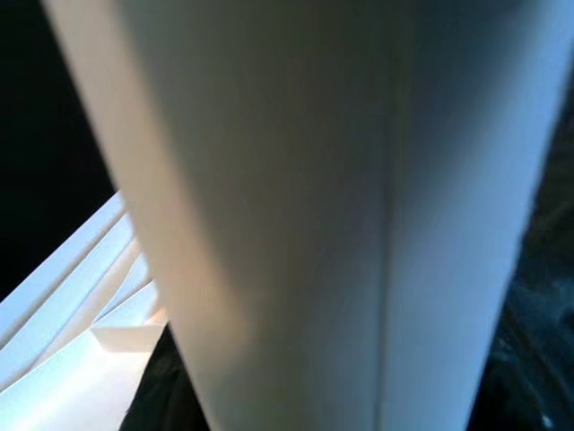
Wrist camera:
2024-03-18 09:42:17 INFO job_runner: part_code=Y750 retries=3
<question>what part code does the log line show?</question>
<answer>Y750</answer>
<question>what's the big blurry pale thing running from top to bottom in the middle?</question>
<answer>a smooth pale panel or post, too close to identify</answer>
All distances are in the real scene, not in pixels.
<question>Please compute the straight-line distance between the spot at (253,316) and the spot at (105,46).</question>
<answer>5.2 cm</answer>
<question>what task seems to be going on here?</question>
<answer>it's not clear, since a blurry pale surface right up close blocks most of the view.</answer>
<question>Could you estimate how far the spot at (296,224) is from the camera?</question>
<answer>5.7 cm</answer>
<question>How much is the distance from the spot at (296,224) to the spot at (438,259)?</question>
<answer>2.6 cm</answer>
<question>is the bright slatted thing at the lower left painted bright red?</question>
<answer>no, the slatted thing at the lower left is white.</answer>
